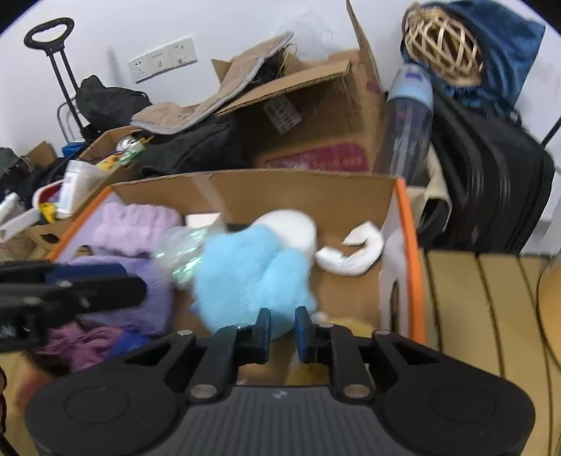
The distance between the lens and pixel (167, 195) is 26.5 cm.
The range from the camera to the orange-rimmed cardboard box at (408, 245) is 14.2 cm.
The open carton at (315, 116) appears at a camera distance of 33.3 cm.
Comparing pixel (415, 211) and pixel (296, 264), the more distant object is pixel (415, 211).
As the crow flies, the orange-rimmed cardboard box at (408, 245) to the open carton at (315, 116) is 27.0 cm.
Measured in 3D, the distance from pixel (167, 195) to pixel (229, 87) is 19.7 cm.
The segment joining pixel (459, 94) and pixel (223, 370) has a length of 61.9 cm.
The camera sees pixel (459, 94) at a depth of 37.7 cm.
